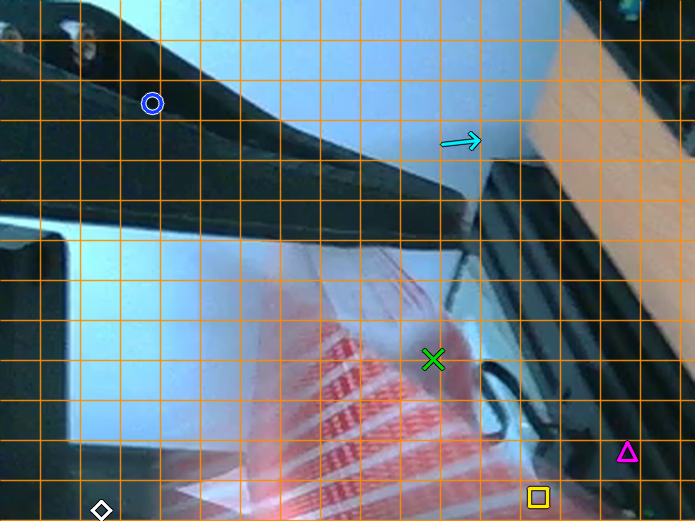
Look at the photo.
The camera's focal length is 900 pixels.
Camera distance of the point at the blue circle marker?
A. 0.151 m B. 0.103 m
A
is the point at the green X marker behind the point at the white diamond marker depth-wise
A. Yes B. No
B
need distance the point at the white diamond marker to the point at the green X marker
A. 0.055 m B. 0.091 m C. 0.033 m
B
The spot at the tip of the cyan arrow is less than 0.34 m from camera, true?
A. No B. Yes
A
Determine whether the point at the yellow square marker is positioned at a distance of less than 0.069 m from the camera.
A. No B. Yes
A
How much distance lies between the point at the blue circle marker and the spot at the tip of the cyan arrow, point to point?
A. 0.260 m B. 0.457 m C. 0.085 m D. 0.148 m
B
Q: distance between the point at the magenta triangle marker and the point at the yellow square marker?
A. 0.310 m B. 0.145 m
A
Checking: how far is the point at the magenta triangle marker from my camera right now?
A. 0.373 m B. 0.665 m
A
